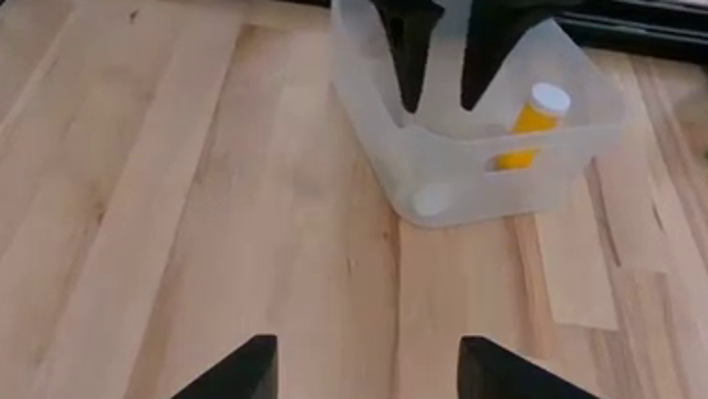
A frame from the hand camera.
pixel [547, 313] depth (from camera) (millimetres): 366
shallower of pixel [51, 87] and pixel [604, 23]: pixel [51, 87]
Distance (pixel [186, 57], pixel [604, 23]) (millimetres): 374
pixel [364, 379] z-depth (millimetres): 318
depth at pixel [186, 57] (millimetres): 482
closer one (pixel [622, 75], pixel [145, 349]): pixel [145, 349]
